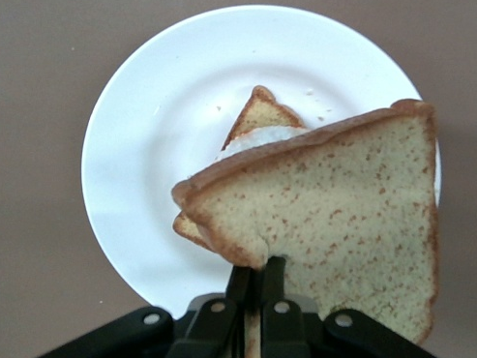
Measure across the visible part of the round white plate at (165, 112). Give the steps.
True size ≈ 20.8 cm
Opposite edges: (101, 247), (332, 20)
Size in pixels = √((332 − 101)² + (247 − 20)²) = 324 px
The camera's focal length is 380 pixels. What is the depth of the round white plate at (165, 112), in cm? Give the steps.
Depth = focal length × true size ÷ size in pixels = 380 × 20.8 ÷ 324 = 24.4 cm
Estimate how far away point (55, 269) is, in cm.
29.0
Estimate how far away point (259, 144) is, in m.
0.165
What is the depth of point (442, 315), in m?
0.300
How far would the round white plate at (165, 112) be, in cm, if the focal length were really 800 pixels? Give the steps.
Depth = focal length × true size ÷ size in pixels = 800 × 20.8 ÷ 324 = 51.4 cm
